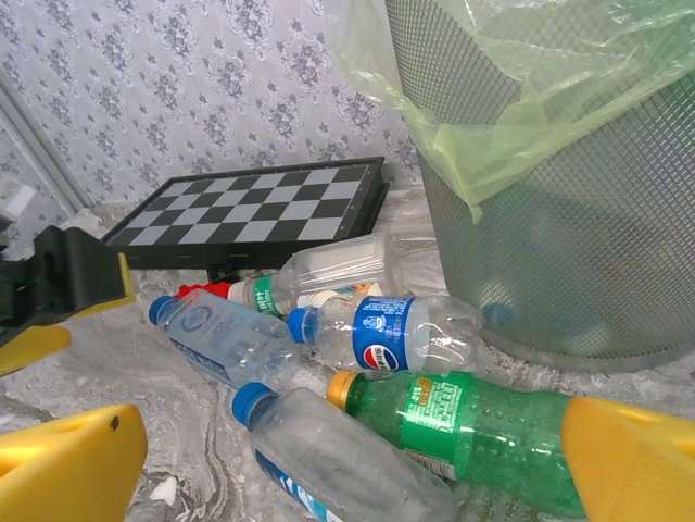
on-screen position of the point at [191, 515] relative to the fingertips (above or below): Below
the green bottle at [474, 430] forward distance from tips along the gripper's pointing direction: 9.6 cm
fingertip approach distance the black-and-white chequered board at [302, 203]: 41.8 cm
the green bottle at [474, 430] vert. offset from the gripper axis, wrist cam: Down: 10.6 cm
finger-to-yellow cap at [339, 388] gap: 19.5 cm
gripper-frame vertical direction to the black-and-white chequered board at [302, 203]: Down
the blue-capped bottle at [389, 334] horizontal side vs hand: Right
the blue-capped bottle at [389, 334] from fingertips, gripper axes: Right: 2.8 cm / down: 10.3 cm / forward: 18.1 cm
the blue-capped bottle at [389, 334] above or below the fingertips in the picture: Above
